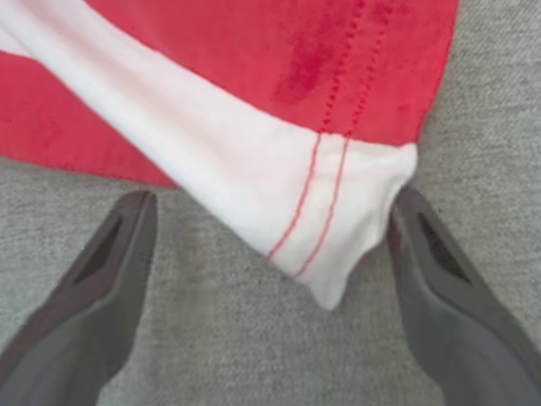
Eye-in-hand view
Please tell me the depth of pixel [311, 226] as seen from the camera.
about 10.4 centimetres

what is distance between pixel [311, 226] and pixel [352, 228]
about 0.8 centimetres

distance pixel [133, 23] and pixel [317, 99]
about 3.9 centimetres

